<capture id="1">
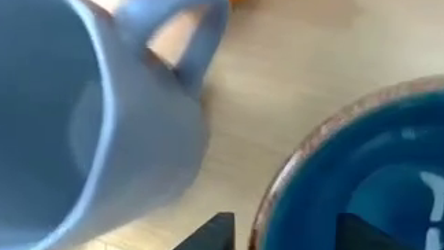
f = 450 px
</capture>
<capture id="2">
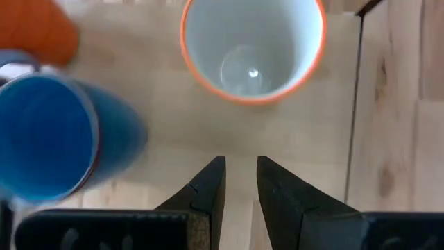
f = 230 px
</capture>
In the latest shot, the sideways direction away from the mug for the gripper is right.
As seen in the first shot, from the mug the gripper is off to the right.
